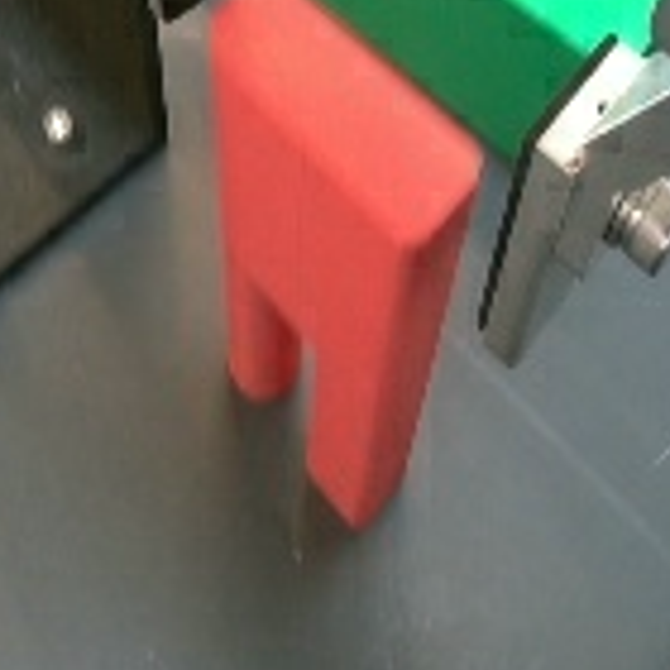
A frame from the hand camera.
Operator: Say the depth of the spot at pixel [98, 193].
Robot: Roughly 0.257 metres.
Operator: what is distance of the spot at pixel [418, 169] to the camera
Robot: The camera is 0.141 metres from the spot at pixel [418, 169].
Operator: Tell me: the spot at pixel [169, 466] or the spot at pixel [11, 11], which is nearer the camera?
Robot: The spot at pixel [169, 466], by the look of it.
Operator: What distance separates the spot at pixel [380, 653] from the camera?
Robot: Close to 0.205 metres.
